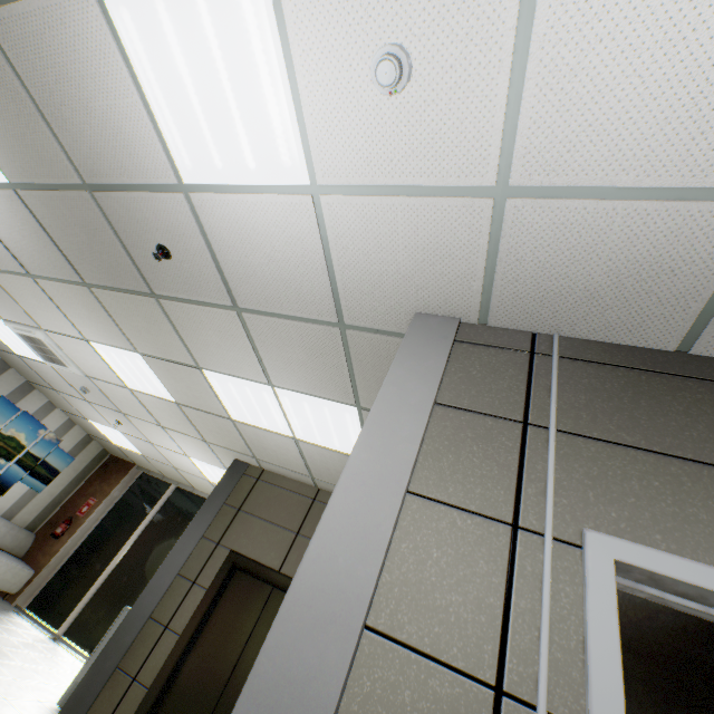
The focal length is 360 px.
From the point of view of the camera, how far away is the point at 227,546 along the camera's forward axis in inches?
193

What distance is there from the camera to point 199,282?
119 inches

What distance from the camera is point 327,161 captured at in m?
1.89

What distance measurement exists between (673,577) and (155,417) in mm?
6575

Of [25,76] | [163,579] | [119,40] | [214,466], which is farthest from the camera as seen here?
[214,466]

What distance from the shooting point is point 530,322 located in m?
2.09

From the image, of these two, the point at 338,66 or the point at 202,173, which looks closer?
the point at 338,66

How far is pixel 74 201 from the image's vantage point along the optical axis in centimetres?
292

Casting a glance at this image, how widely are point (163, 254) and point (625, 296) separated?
3185 mm

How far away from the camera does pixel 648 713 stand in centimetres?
321

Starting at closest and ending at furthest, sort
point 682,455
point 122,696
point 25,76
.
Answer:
point 682,455, point 25,76, point 122,696

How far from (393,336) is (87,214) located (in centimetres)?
274

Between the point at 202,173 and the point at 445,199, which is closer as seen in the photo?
the point at 445,199

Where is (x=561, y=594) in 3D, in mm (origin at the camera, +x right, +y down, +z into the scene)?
(691, 800, 1205)

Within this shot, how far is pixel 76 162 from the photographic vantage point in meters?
2.61

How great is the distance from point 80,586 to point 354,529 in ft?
30.8

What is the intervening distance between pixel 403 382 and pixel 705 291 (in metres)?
1.45

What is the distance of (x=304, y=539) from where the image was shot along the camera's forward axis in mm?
4832

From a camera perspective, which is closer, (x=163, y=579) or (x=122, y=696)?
(x=122, y=696)

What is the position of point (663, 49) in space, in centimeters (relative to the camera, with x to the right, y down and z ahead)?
(103, -103, 120)

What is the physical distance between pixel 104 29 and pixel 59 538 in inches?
401

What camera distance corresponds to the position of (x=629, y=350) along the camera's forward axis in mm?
1925

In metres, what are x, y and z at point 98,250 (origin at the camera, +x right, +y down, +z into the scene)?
(-2.37, -0.98, 3.27)
